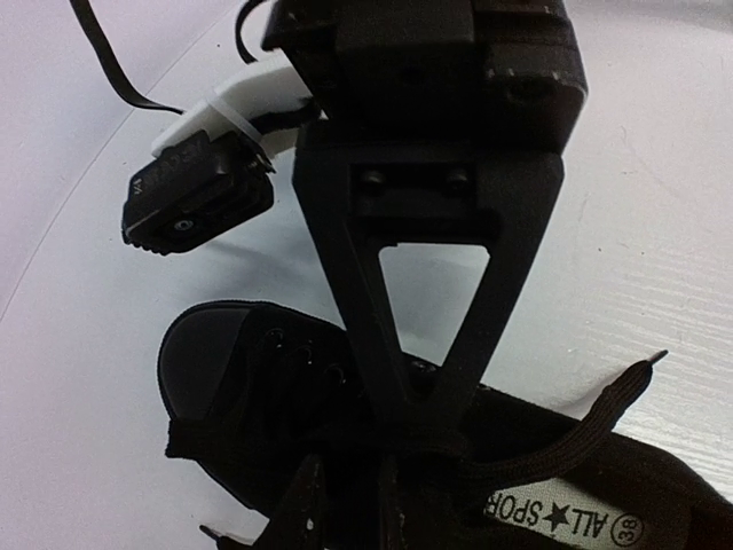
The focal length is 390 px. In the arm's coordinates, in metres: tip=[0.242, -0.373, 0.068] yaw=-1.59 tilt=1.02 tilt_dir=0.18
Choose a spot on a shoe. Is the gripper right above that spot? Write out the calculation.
Shoe: pixel (263, 392)
Spot straight below the gripper: (408, 470)
Gap right in the picture: about -0.044 m
Gap up in the picture: about 0.027 m
Picture right, in the arm's axes = (cos(yaw), sin(yaw)) = (cos(-1.59), sin(-1.59)) = (-0.019, -1.000)
Picture up, in the arm's axes = (-sin(yaw), cos(yaw)) = (1.000, -0.019)
Move = gap right * picture right + gap up * picture up = -0.044 * (-0.019, -1.000) + 0.027 * (1.000, -0.019) = (0.028, 0.043) m
Target = tip + move = (0.242, -0.373) + (0.028, 0.043) = (0.270, -0.330) m
Distance to move = sqrt(0.028^2 + 0.043^2) = 0.051 m
Lined up (within 0.02 m)? 0.051 >= 0.02, so no
